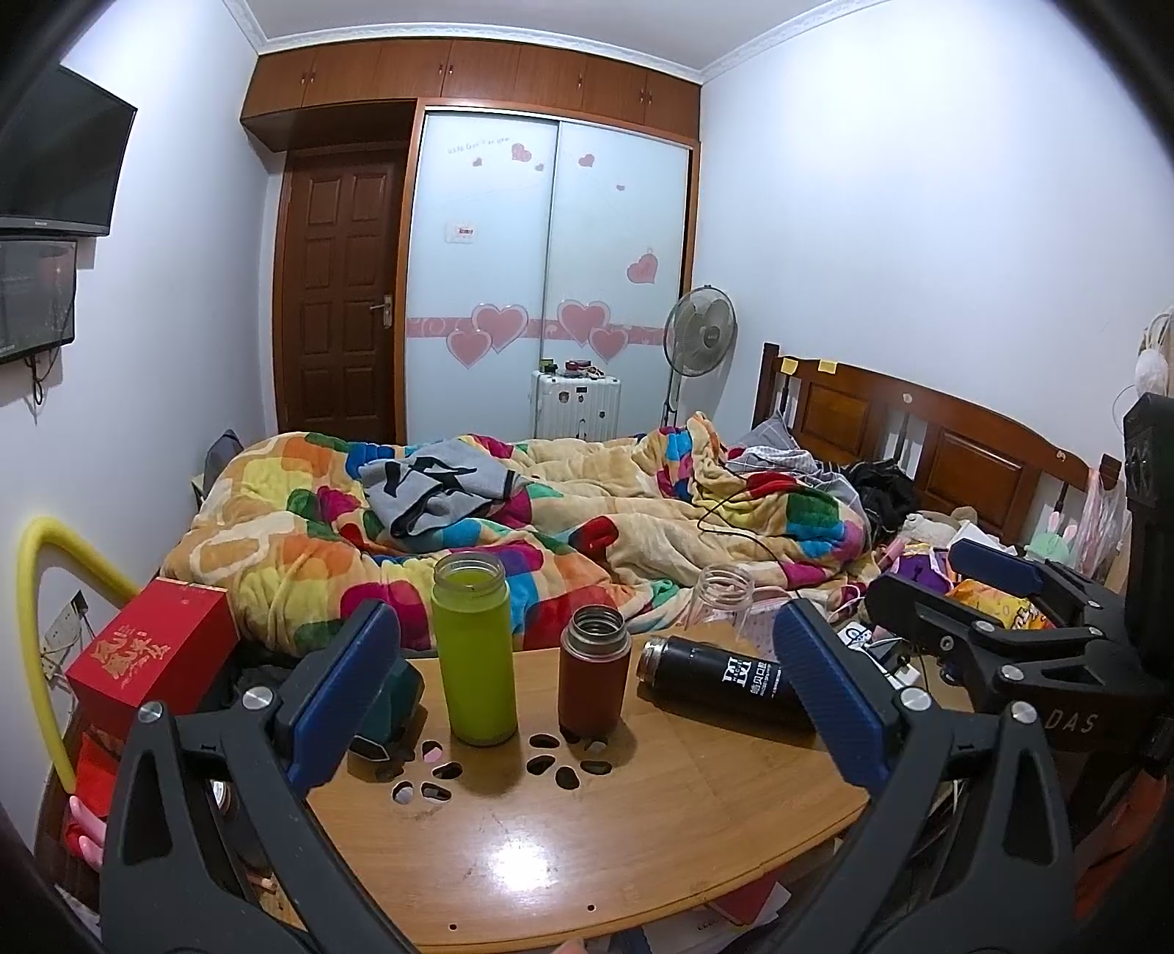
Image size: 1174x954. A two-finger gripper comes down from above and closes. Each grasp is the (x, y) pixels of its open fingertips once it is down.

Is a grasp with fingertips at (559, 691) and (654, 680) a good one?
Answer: No

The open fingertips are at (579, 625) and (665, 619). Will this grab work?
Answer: No

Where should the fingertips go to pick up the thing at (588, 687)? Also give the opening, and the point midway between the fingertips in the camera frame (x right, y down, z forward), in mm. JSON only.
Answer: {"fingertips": [[548, 645], [641, 655]], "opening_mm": 80, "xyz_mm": [6, 151, 364]}

